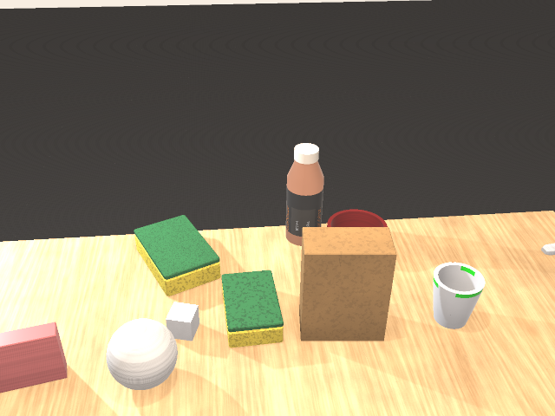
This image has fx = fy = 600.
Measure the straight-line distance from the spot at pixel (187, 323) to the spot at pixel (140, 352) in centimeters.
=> 8.5
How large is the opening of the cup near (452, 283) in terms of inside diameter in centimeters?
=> 4.4
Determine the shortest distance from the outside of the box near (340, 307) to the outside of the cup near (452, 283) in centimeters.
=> 5.3
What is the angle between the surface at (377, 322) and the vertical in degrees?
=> 0
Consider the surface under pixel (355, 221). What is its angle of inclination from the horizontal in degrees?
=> 89
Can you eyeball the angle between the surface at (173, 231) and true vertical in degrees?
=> 90
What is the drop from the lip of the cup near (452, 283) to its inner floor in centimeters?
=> 5.4
